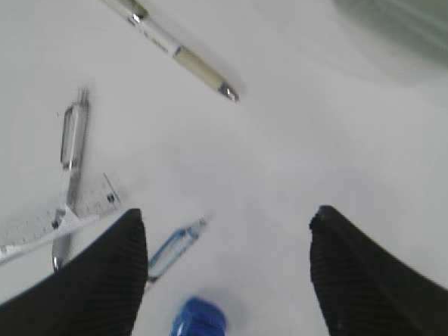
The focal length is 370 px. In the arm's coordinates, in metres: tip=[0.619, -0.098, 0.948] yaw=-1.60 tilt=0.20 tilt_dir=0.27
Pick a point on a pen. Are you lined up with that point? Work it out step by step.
Pen: pixel (138, 18)
Spot straight below the gripper: (235, 124)
Offset right in the image ≈ -0.067 m
Offset up in the image ≈ 0.074 m
Image right, in the arm's axes = (cos(yaw), sin(yaw)) = (cos(-1.60), sin(-1.60)) = (-0.029, -1.000)
Image up, in the arm's axes = (-sin(yaw), cos(yaw)) = (1.000, -0.029)
Move = offset right · image right + offset up · image up = -0.067 · (-0.029, -1.000) + 0.074 · (1.000, -0.029) = (0.076, 0.065) m
Goal = tip + move = (0.619, -0.098) + (0.076, 0.065) = (0.695, -0.033) m
Distance to move = √(0.076² + 0.065²) = 0.100 m
Lined up (within 0.02 m)? 0.100 ≥ 0.02, so no
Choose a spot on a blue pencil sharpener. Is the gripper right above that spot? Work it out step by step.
Blue pencil sharpener: pixel (199, 318)
Spot straight below the gripper: (235, 124)
Offset right in the image ≈ -0.025 m
Offset up in the image ≈ -0.143 m
Image right, in the arm's axes = (cos(yaw), sin(yaw)) = (cos(-1.60), sin(-1.60)) = (-0.029, -1.000)
Image up, in the arm's axes = (-sin(yaw), cos(yaw)) = (1.000, -0.029)
Move = offset right · image right + offset up · image up = -0.025 · (-0.029, -1.000) + (-0.143) · (1.000, -0.029) = (-0.142, 0.029) m
Goal = tip + move = (0.619, -0.098) + (-0.142, 0.029) = (0.477, -0.069) m
Distance to move = √((-0.142)² + 0.029²) = 0.145 m
Lined up (within 0.02 m)? 0.145 ≥ 0.02, so no
